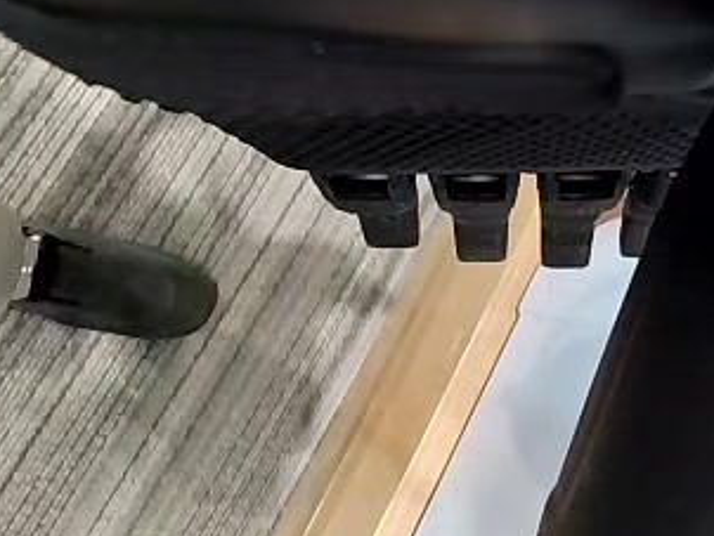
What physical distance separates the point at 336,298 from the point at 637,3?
55.7 centimetres

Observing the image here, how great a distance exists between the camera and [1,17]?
0.064 m

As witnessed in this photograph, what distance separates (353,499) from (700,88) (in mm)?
479

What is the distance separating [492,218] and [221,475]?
46.6 centimetres

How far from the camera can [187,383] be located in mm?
579

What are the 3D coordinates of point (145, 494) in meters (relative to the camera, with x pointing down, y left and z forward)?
(0.168, 0.150, 0.572)

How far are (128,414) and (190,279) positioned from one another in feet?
0.353

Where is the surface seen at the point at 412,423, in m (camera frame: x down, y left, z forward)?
(0.105, -0.037, 0.481)

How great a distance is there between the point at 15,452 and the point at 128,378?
0.084m

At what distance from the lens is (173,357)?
57.8 cm

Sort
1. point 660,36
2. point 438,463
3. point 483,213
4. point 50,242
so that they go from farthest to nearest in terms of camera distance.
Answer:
point 50,242 > point 438,463 > point 483,213 > point 660,36

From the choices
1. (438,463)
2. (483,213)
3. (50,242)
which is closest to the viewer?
(483,213)

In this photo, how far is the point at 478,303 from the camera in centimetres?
48.8

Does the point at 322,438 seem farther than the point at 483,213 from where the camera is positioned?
Yes

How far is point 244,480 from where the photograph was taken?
1.919ft

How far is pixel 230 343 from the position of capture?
586 millimetres

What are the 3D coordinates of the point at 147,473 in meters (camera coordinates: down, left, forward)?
(0.153, 0.148, 0.573)

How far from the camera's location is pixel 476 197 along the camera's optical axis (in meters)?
0.156

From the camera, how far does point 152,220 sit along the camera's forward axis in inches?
22.77

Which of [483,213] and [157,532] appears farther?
[157,532]

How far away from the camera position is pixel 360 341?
1.990 ft

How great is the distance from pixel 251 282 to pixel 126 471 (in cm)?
16.3

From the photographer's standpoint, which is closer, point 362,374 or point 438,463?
point 438,463
